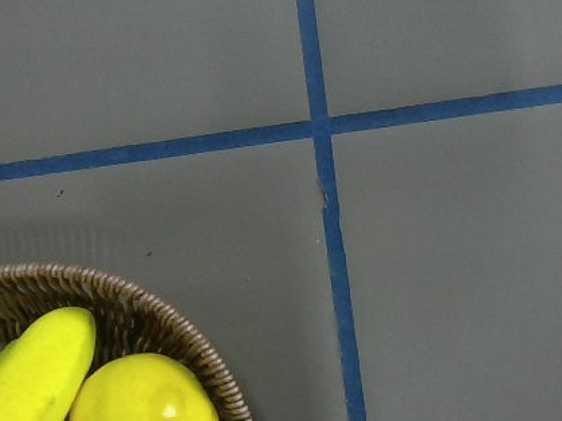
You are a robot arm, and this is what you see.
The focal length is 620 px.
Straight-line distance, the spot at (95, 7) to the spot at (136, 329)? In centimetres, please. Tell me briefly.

The Euclidean distance from the spot at (95, 7) to the spot at (136, 329) measures 19.0 cm.

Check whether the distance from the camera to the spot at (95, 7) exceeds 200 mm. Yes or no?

Yes.

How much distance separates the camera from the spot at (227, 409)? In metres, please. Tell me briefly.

The distance between the lens and the spot at (227, 409) is 0.326 m.

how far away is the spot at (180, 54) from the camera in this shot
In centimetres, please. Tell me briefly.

Seen from the camera, the spot at (180, 54) lies at a depth of 36.4 cm.

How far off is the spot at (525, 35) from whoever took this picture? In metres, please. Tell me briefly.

The estimated depth of the spot at (525, 35) from the camera is 0.334 m.

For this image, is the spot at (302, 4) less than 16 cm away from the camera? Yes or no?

No.

